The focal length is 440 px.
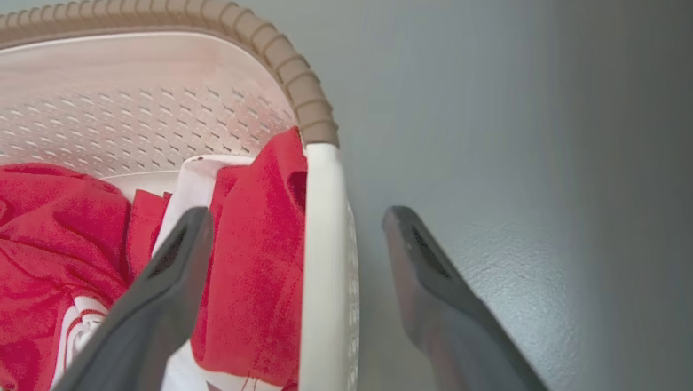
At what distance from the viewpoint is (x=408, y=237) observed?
3.77 inches

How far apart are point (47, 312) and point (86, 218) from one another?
54 millimetres

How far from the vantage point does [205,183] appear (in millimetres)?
236

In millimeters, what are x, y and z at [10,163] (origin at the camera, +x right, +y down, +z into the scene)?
(-209, -20, 242)

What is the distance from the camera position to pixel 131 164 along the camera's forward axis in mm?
263

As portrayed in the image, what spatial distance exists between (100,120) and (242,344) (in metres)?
0.150

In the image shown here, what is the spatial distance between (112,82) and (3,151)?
0.330ft

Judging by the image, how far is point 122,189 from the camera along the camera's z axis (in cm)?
26.9

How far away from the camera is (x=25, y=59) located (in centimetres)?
18.1

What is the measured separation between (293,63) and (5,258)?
18.6cm

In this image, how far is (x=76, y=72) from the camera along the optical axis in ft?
0.640

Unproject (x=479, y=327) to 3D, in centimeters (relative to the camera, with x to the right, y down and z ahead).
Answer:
(2.1, 2.1, 7.4)

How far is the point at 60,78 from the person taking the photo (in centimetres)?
19.9

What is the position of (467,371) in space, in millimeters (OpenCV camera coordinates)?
(18, 27, 70)

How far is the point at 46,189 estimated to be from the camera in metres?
0.227

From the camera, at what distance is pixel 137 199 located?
254 millimetres

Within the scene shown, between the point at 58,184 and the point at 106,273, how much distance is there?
0.060 m
